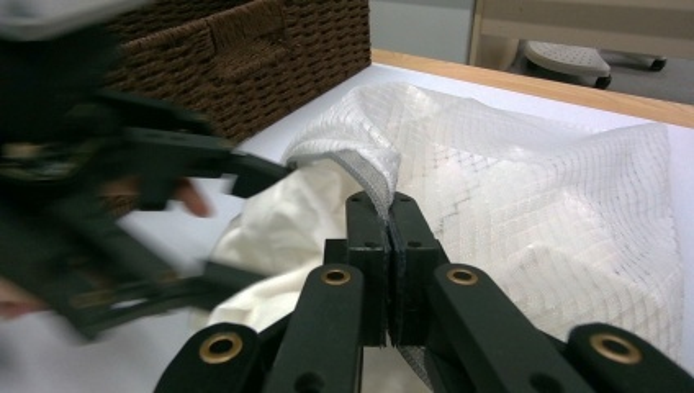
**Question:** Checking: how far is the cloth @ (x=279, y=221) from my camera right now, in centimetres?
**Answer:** 14.0 cm

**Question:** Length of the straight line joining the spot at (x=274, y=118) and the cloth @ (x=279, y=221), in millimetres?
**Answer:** 261 mm

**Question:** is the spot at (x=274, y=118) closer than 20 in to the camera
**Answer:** Yes

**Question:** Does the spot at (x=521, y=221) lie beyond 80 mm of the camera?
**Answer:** Yes

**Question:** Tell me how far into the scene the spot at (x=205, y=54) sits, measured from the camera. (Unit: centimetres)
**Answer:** 29.7 cm

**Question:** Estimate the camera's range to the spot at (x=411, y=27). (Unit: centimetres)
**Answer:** 140.9 cm

